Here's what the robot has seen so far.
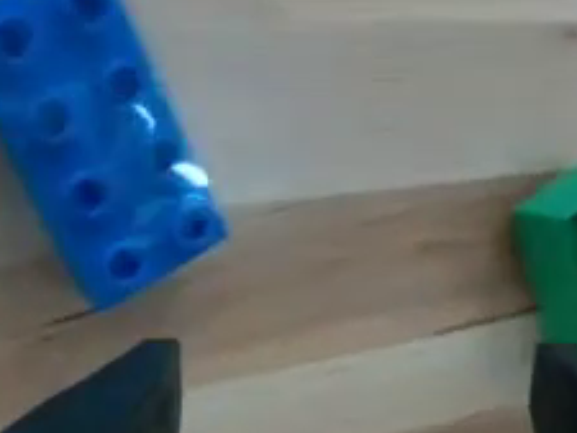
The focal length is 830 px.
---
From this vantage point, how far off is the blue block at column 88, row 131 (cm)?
About 16.4 cm
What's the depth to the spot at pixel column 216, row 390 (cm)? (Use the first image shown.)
About 20.9 cm
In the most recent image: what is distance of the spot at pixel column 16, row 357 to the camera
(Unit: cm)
About 18.5 cm
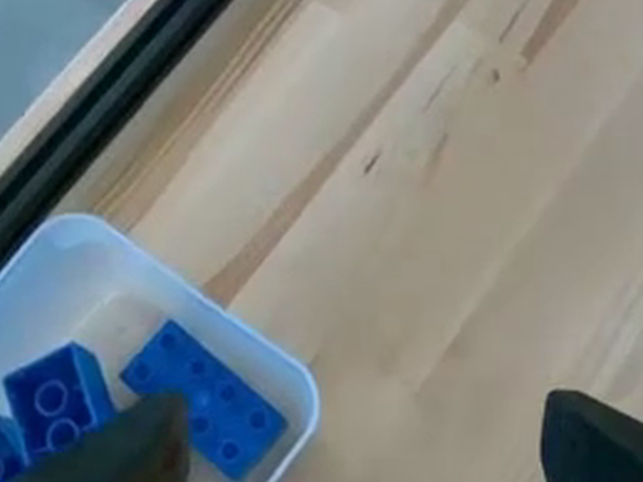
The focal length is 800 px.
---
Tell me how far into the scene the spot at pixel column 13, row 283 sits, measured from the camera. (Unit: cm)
About 31.5 cm
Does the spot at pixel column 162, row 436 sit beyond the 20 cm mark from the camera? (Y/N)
N
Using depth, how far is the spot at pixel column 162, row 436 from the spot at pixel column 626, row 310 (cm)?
About 30.0 cm
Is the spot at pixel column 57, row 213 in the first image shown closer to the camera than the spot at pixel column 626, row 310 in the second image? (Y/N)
Y
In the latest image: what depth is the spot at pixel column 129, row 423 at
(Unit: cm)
About 9.0 cm
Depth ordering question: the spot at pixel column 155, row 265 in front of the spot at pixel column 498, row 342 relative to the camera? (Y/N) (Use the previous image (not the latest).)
Y
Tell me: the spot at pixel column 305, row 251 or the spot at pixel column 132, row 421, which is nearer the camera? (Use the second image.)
The spot at pixel column 132, row 421
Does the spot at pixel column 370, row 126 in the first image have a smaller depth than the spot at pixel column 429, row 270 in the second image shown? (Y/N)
Y
